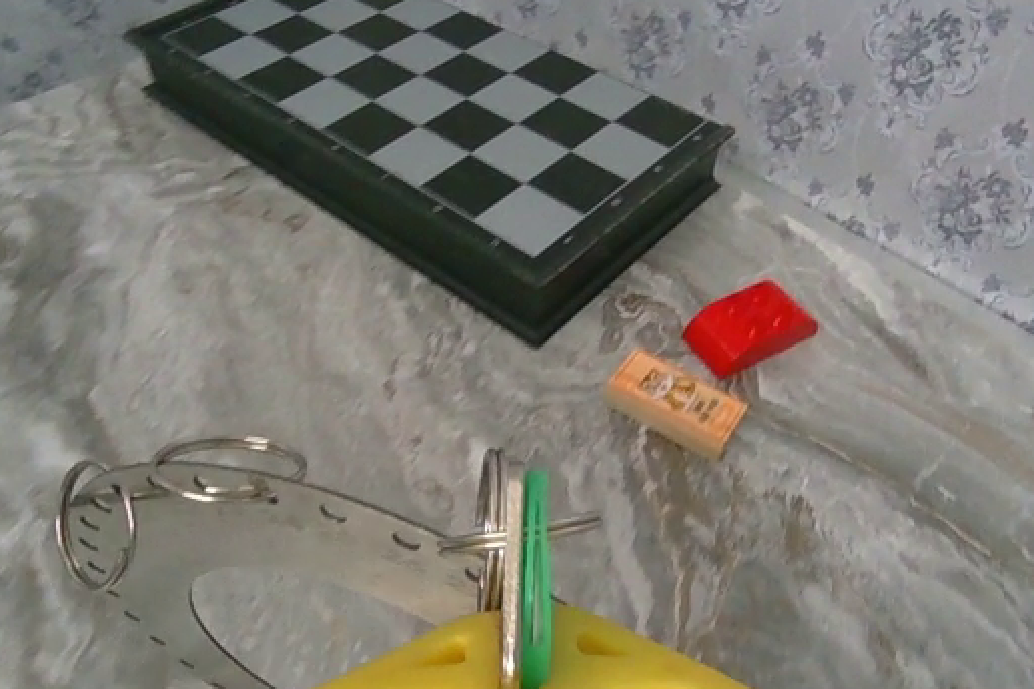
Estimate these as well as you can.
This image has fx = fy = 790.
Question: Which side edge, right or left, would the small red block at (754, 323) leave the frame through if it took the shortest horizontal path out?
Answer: Right

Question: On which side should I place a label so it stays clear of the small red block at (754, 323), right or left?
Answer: Left

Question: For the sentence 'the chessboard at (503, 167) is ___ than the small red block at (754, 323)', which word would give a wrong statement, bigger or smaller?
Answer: Smaller

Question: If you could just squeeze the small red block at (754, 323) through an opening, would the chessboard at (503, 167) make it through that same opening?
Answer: No

